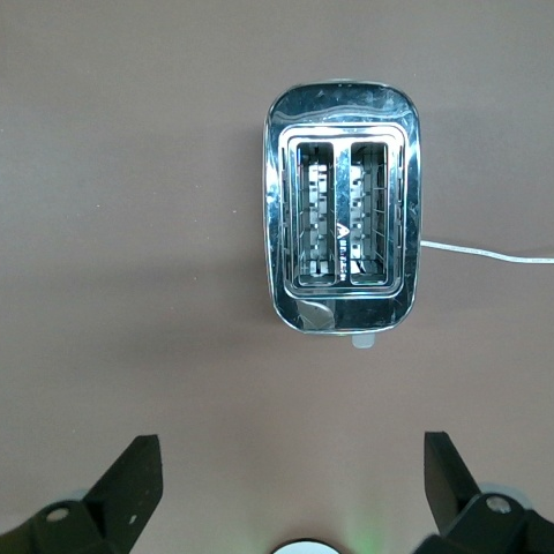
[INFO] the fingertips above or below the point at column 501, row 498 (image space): Above
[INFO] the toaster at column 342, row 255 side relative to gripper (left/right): Right
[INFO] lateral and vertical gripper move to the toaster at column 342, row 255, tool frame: Right 3 centimeters, then up 5 centimeters
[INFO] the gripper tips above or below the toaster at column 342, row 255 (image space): Below
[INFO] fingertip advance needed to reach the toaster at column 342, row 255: 29 centimeters
